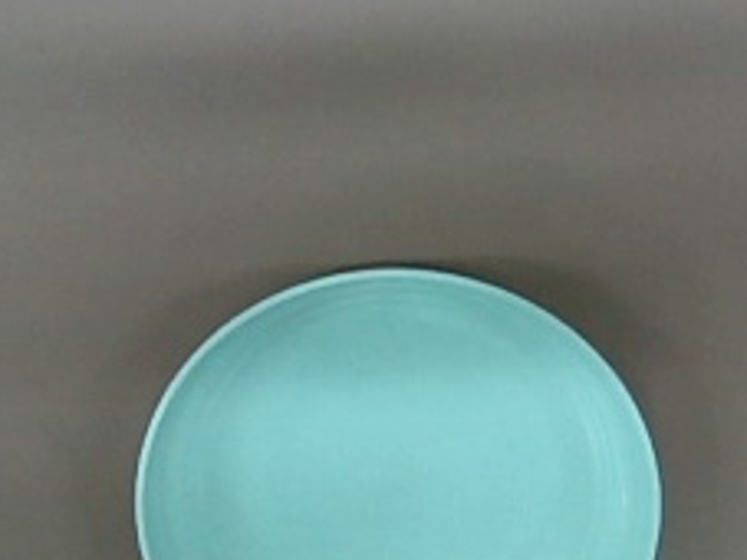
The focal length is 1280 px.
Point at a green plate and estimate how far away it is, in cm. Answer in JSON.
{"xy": [396, 476], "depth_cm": 50.2}
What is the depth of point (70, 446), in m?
0.503
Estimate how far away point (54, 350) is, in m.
0.492
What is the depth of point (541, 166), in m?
0.472
